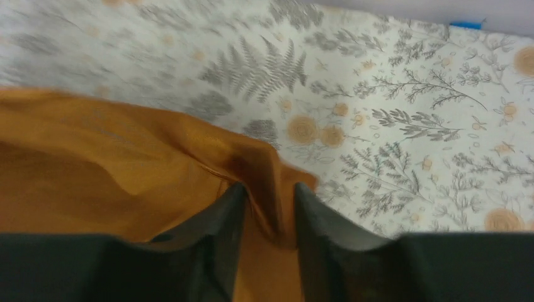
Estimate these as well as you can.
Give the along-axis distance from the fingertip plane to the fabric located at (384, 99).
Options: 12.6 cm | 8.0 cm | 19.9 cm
19.9 cm
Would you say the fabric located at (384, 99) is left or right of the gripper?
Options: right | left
right
